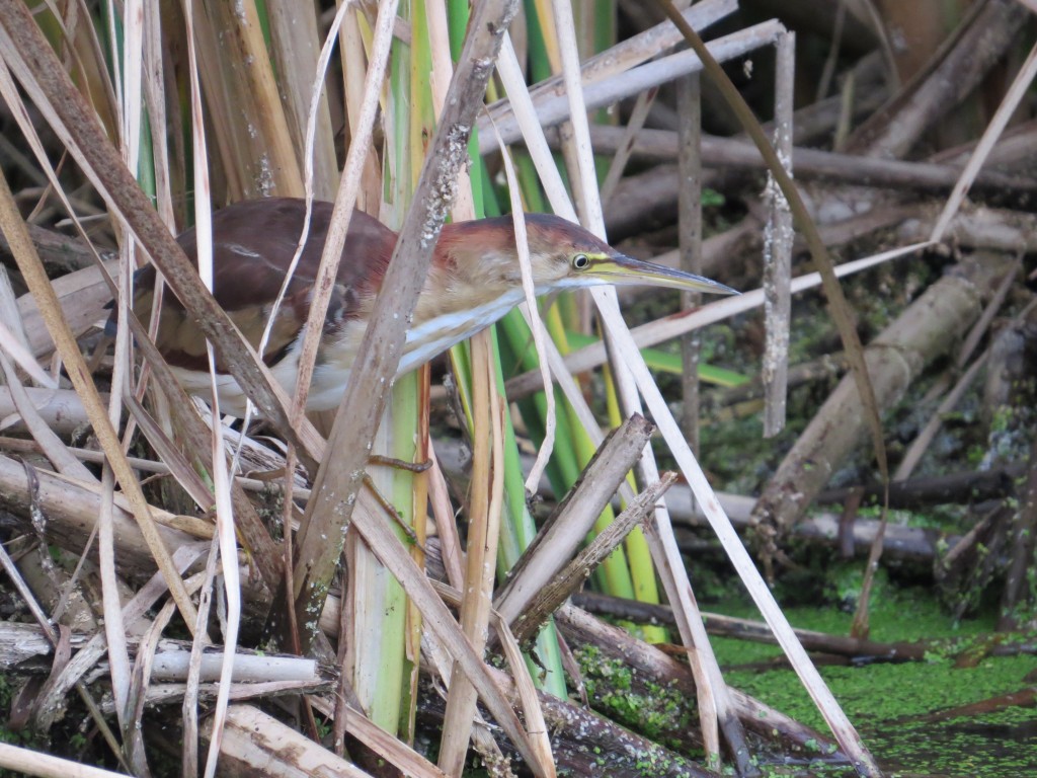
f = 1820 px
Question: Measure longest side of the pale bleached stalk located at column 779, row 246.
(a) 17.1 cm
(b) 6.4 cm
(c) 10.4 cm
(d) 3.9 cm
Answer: (a) 17.1 cm

